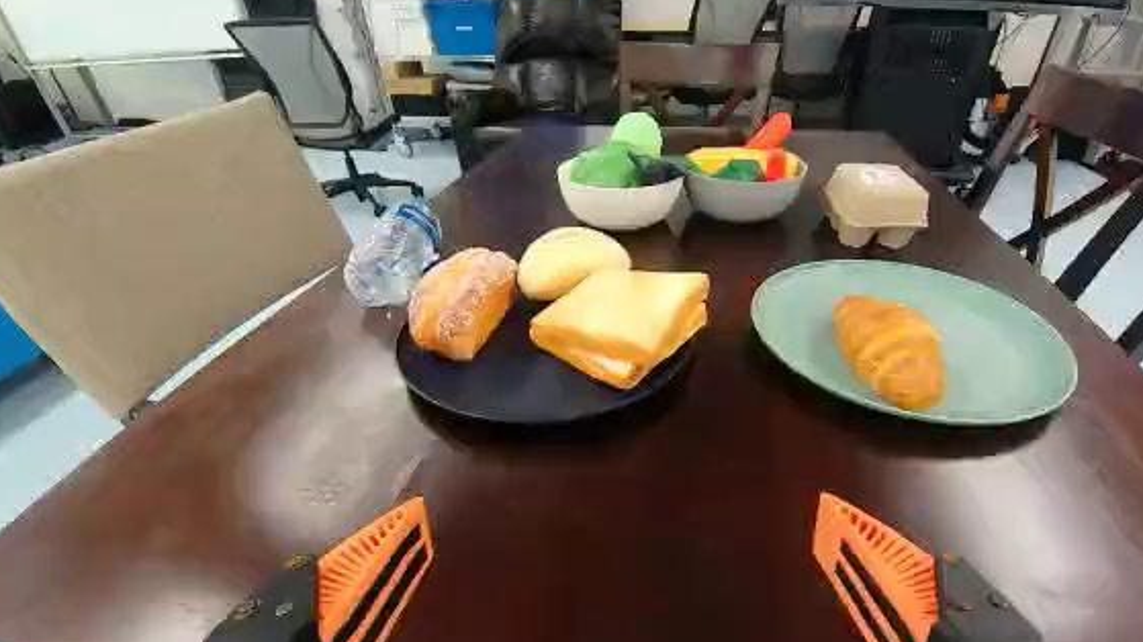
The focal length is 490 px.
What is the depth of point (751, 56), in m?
1.024
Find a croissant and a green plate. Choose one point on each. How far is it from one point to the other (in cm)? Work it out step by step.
Croissant: at (890, 352), depth ≈ 36.2 cm
Green plate: at (798, 324), depth ≈ 43.7 cm
Offset in the image plane ≈ 5.2 cm
Depth offset = 43.7 - 36.2 = 7.5 cm
Straight-line distance = sqrt(offset in the image plane^2 + depth offset^2) = sqrt(5.2^2 + 7.5^2) = 9.1 cm
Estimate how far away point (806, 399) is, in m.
0.369
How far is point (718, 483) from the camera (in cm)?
30.7
